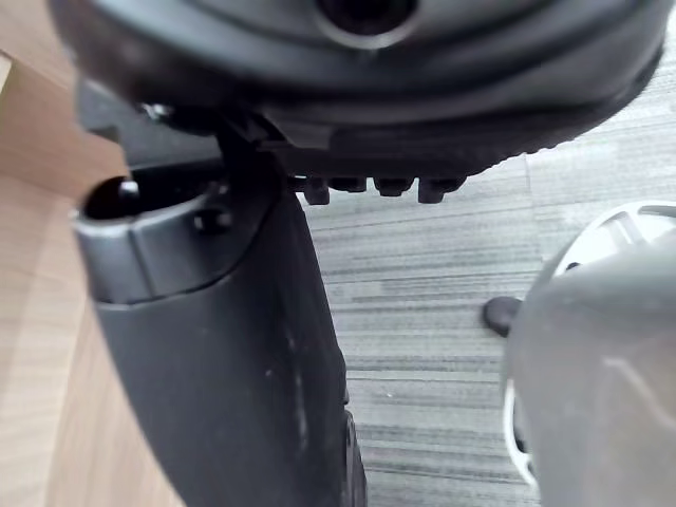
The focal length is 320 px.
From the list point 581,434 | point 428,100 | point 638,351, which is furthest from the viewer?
point 638,351

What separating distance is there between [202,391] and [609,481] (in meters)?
0.118

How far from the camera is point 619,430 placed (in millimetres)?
95

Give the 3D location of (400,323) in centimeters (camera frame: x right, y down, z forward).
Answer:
(9.8, 11.4, 57.1)

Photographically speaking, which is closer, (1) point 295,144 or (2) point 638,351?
(1) point 295,144

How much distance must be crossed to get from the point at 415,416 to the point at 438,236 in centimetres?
31.4

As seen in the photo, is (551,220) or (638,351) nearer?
(638,351)

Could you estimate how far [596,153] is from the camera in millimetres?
532

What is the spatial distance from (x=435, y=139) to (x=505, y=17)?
0.021m

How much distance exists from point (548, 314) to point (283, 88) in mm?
89

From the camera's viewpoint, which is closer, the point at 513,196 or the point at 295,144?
the point at 295,144

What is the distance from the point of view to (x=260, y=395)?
0.062 meters

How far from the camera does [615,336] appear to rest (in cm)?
7.7

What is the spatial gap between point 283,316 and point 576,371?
0.248 feet

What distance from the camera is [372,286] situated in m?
0.603

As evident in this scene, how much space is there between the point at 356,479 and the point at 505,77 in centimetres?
11.6

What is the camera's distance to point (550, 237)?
525mm

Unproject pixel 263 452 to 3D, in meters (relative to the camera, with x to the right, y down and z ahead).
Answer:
(-0.017, 0.039, 0.064)

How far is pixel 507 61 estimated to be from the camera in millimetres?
48

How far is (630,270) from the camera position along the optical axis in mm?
82

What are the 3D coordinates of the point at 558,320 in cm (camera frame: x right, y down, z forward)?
(5.8, 1.6, 8.7)

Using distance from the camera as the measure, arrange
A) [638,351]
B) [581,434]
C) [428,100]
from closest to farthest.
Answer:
[428,100]
[581,434]
[638,351]

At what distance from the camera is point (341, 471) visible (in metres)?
0.085
